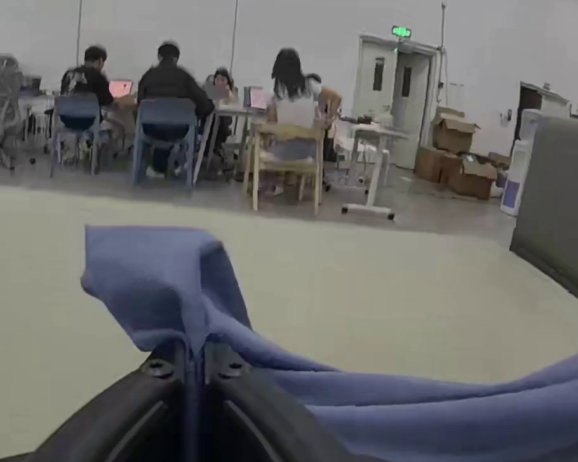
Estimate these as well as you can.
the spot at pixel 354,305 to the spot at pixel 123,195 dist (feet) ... 8.0
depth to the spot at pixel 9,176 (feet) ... 8.4
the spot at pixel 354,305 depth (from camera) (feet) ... 2.5
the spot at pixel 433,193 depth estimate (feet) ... 16.1
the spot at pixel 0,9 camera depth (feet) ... 13.0
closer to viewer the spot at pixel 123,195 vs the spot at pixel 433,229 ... spot at pixel 123,195
